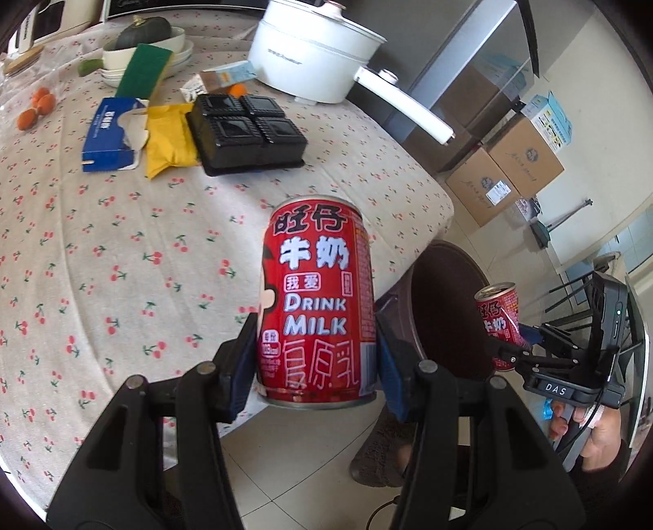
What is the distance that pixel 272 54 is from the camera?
311 millimetres

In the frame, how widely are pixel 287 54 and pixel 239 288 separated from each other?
0.368m

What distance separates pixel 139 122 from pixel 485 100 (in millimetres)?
978

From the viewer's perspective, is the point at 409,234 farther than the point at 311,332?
Yes

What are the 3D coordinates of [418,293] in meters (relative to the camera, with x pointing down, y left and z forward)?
(0.079, -0.219, 0.502)

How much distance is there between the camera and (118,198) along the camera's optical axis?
0.184 meters

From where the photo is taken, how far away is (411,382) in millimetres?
70

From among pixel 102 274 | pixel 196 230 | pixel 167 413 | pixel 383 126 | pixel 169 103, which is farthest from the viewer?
pixel 383 126

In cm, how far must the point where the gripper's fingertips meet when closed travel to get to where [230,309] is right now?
8.8

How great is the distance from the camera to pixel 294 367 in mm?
84

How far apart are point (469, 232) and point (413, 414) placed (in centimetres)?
123.2

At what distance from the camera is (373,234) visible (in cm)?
27.3

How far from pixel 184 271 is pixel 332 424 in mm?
461

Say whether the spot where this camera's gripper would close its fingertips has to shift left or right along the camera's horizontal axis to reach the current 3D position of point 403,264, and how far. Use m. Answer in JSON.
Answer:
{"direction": "right", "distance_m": 0.100}

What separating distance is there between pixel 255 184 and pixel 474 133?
115.5 cm

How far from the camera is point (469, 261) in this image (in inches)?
15.98

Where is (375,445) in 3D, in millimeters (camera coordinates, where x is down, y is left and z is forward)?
(396, -125, 405)

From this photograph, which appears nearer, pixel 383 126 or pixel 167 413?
pixel 167 413

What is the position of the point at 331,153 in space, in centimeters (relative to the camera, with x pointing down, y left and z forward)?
(-14.6, -2.2, 33.2)

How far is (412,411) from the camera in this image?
63mm

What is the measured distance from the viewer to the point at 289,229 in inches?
4.23

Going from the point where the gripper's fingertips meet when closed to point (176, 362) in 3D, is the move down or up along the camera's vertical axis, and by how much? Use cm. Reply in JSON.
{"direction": "down", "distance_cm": 4.2}

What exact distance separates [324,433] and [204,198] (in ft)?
1.635

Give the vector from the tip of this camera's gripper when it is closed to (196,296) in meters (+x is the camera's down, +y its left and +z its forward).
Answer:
(-0.003, 0.093, 0.050)

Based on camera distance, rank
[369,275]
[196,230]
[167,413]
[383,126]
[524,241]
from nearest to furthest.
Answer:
[167,413] < [369,275] < [196,230] < [383,126] < [524,241]

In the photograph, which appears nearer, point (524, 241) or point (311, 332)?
point (311, 332)

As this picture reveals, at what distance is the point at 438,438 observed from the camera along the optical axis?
4.6 centimetres
